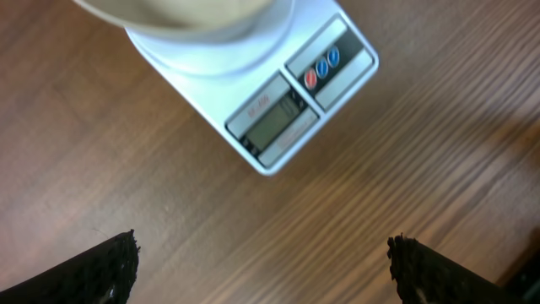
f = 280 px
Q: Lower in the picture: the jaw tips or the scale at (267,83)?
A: the jaw tips
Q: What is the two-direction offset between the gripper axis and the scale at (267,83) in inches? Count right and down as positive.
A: [-0.1, -0.9]
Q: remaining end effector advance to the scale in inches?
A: 6.5
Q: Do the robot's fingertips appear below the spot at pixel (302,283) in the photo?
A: no
